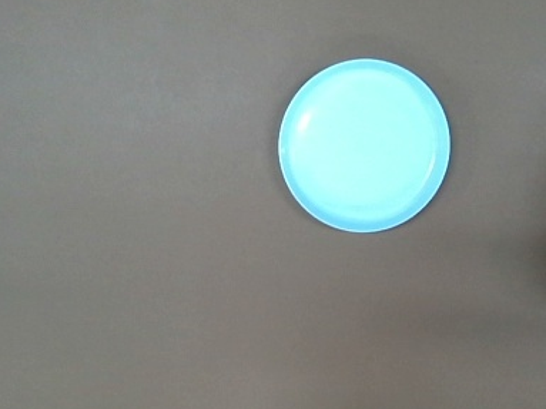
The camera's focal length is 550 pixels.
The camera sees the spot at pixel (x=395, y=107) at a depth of 0.603 m.
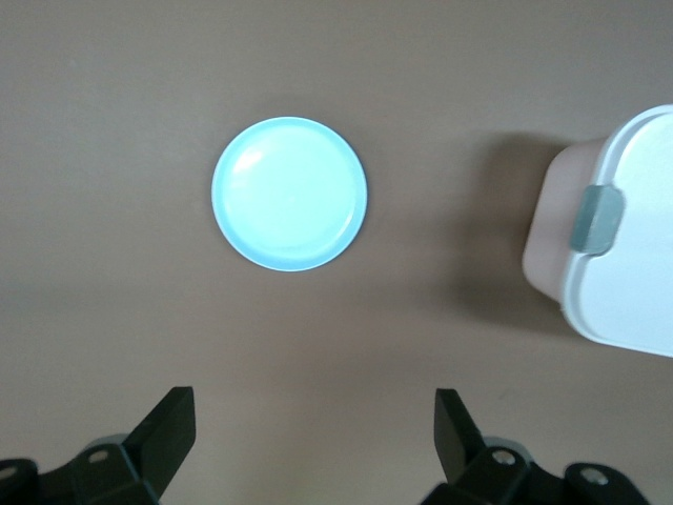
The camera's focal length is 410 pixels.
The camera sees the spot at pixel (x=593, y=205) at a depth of 0.382 m.
